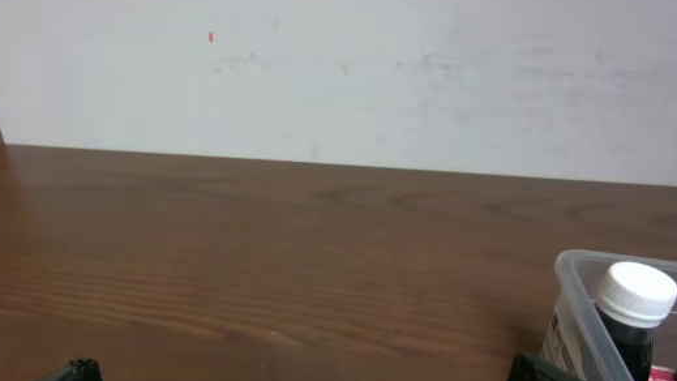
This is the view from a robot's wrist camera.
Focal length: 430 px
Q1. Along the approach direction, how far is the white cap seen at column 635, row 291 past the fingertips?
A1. 0.108 metres.

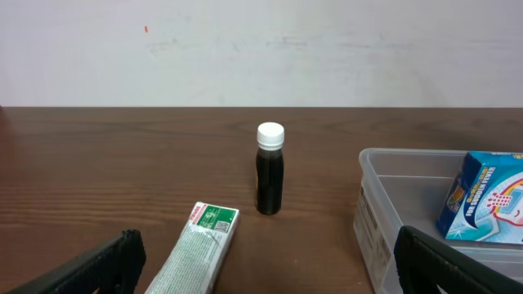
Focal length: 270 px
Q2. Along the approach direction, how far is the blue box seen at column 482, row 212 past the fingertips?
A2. 0.149 metres.

